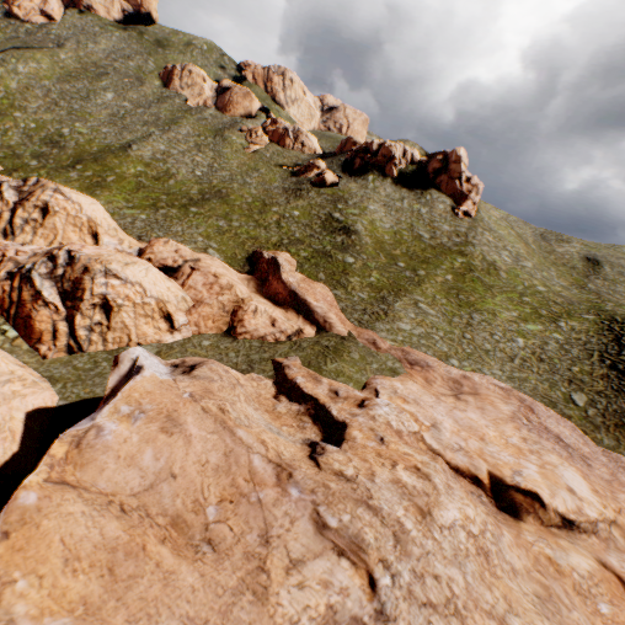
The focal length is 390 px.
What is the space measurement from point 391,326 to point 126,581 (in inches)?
1205

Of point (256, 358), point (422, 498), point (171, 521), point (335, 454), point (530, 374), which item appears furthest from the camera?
point (530, 374)

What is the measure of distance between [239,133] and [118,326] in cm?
6192

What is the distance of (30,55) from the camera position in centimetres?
7824

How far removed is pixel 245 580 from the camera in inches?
497

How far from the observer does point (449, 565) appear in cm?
1477

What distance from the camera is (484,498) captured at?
2080 cm

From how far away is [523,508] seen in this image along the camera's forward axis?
20.7 meters

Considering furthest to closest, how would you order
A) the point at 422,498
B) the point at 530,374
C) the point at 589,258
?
the point at 589,258 → the point at 530,374 → the point at 422,498

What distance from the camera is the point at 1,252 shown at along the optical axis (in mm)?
32125

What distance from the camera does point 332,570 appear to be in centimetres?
1345

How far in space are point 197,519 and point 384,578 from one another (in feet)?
24.1

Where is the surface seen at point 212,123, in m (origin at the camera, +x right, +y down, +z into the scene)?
(-20.56, -37.83, 81.51)

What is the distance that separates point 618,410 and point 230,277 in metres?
35.2

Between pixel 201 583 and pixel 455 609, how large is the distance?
9.06 m

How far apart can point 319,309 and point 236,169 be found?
147 ft

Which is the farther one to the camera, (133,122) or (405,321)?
(133,122)

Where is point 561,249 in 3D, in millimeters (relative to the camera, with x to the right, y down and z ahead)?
(44113, -10929, 74940)

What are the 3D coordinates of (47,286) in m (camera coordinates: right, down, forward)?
(-21.11, -2.06, 30.05)

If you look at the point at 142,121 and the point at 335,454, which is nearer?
the point at 335,454

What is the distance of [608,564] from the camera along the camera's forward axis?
19445 mm

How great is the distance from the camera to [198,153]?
2842 inches

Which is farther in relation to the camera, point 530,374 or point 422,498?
point 530,374
